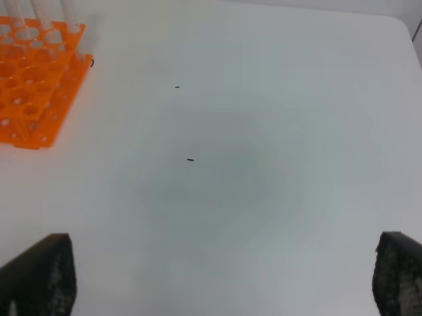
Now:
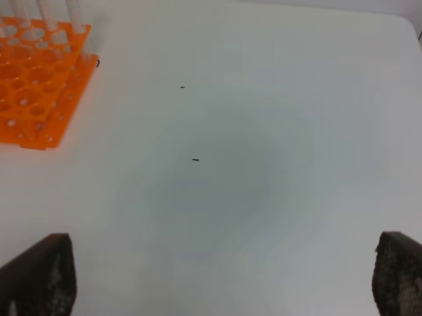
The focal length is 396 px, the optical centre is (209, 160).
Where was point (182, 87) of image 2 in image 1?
[176, 87]
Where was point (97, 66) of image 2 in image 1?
[91, 65]
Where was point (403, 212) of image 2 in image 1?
[396, 212]
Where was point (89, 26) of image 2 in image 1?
[83, 26]
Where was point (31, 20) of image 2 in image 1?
[26, 20]
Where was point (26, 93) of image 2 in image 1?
[19, 93]
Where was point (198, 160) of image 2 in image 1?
[192, 160]
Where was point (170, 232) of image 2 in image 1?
[164, 231]
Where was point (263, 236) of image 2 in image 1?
[257, 235]
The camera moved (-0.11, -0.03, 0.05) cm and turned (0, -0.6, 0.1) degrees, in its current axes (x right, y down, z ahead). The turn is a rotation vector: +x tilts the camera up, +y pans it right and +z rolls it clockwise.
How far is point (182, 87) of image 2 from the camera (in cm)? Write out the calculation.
In image 1: (176, 87)
Lens distortion: small
Without the rotation = (176, 87) rotated by (0, 0.6, -0.1) degrees = (180, 87)
Parallax in x = 180 - 182 = -2 px, too small to triangulate
Estimated depth ≈ 54.5 cm
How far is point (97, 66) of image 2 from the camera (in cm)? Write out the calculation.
In image 1: (91, 65)
Lens distortion: small
Without the rotation = (91, 65) rotated by (0, 0.6, -0.1) degrees = (95, 65)
Parallax in x = 95 - 97 = -2 px, too small to triangulate
Estimated depth ≈ 56.8 cm
